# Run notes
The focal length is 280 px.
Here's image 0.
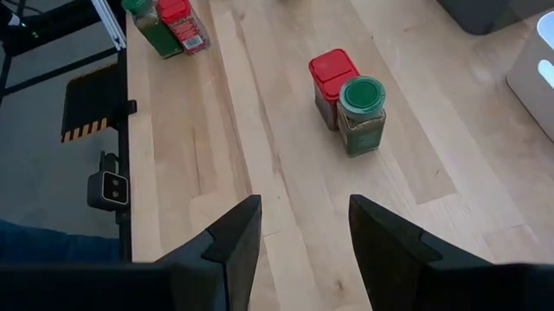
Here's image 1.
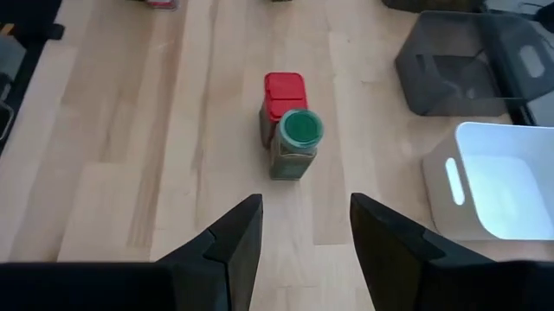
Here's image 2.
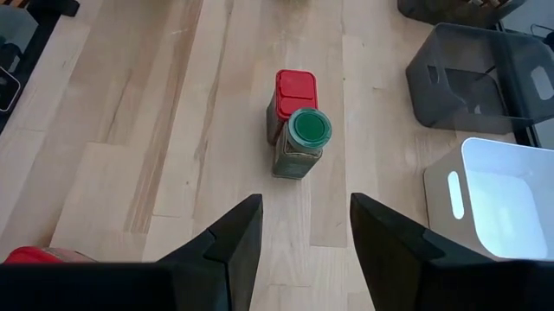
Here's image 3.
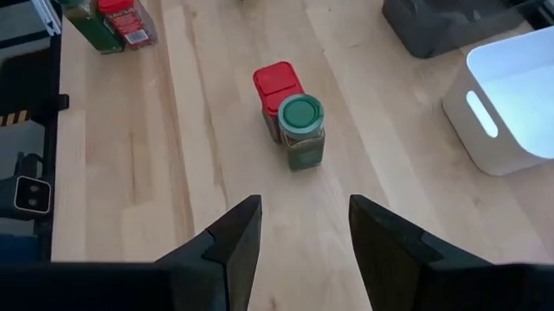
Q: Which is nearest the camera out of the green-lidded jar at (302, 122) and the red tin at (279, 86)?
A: the green-lidded jar
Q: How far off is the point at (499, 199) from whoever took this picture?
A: about 12.8 in
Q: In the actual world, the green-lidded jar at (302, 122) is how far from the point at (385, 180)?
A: about 5.9 in
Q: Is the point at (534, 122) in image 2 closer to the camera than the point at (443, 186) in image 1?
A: no
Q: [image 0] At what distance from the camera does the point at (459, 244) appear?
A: about 11.8 in
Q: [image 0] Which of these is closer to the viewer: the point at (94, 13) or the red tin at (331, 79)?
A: the red tin at (331, 79)
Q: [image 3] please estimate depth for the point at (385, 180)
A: about 13.6 in
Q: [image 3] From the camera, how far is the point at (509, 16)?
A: about 15.0 in
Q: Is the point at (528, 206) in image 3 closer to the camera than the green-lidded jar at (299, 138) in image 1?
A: no
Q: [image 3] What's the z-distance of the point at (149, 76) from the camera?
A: about 17.3 in
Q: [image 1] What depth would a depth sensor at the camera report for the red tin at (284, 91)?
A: about 12.6 in
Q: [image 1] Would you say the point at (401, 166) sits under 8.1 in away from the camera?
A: no
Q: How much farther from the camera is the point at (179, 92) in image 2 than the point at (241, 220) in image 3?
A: 11.9 in
